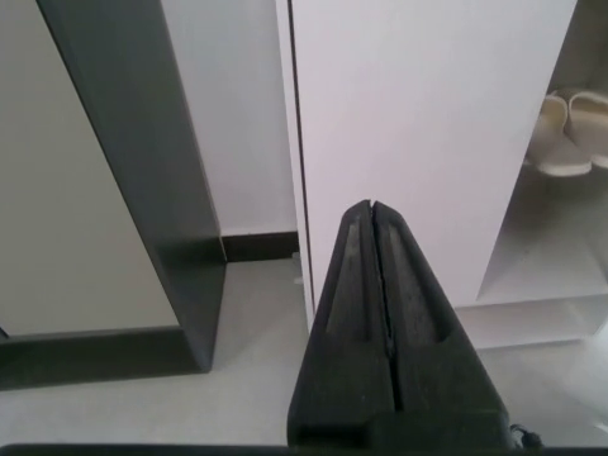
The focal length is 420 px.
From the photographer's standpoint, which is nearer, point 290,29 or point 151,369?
point 290,29

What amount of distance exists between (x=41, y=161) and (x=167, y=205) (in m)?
0.15

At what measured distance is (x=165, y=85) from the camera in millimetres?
565

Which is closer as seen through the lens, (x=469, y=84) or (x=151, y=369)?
(x=469, y=84)

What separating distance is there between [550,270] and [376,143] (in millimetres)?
403

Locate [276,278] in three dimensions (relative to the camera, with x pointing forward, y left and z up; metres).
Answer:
(0.812, 0.052, -0.096)

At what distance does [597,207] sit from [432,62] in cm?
44.6

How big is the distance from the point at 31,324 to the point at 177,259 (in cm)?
21.0

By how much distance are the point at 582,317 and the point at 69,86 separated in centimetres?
75.6

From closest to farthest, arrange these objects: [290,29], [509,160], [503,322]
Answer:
[290,29]
[509,160]
[503,322]

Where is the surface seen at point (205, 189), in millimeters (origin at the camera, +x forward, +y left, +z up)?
(739, 168, 66)

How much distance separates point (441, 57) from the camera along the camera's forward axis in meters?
0.36

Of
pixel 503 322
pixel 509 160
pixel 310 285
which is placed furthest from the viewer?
pixel 503 322

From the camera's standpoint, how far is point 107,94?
406 mm

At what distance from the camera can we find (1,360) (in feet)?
2.19

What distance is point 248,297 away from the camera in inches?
31.05

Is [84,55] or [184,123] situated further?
[184,123]

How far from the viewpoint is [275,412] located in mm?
640

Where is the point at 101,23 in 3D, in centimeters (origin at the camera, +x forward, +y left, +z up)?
(40.2, 18.4, 18.7)

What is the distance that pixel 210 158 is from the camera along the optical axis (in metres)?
0.72

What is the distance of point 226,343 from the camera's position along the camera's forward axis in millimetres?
731

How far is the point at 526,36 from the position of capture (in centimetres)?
34.8

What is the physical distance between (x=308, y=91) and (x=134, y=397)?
549 millimetres
